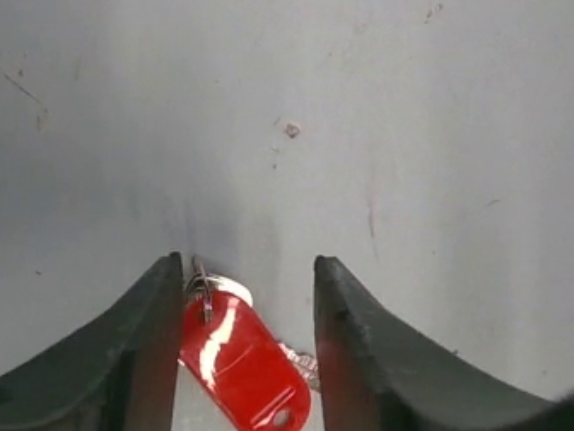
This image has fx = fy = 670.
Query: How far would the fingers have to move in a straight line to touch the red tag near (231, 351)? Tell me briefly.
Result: roughly 3.3 cm
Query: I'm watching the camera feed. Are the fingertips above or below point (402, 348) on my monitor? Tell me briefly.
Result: In the camera image, the fingertips are above point (402, 348).
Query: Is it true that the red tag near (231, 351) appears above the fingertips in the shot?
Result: no
